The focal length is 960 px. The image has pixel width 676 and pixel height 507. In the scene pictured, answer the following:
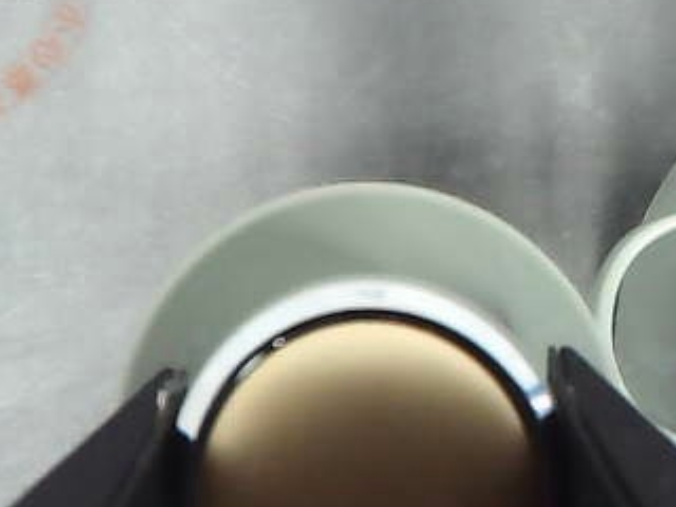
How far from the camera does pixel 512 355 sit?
9.8 cm

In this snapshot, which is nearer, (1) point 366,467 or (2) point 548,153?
(1) point 366,467

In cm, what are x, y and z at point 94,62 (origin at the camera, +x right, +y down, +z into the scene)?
(-10.7, -8.4, 41.9)

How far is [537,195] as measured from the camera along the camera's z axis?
40.9 cm

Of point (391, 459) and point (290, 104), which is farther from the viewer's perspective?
point (290, 104)

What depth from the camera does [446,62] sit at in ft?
1.358

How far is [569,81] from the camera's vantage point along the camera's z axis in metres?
0.411

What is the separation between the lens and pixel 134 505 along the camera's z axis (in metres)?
0.085

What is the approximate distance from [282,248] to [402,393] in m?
0.032

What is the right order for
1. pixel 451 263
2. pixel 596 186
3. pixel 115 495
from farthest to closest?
1. pixel 596 186
2. pixel 451 263
3. pixel 115 495

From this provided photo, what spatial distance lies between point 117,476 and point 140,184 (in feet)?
1.120

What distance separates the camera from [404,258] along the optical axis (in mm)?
116

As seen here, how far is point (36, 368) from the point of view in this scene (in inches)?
16.28

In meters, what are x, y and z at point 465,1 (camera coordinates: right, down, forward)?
(0.057, -0.112, 0.415)

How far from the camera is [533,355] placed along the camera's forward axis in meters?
0.115

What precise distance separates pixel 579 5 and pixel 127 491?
0.375m

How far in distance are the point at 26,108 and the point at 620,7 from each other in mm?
264

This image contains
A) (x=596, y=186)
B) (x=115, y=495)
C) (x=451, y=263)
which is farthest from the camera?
(x=596, y=186)

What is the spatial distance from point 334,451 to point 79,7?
14.46 inches

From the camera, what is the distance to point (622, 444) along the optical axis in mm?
88

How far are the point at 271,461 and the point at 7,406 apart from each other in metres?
0.345

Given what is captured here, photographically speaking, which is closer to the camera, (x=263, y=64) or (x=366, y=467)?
(x=366, y=467)

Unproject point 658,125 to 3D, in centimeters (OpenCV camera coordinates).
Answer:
(13.9, -5.5, 40.8)
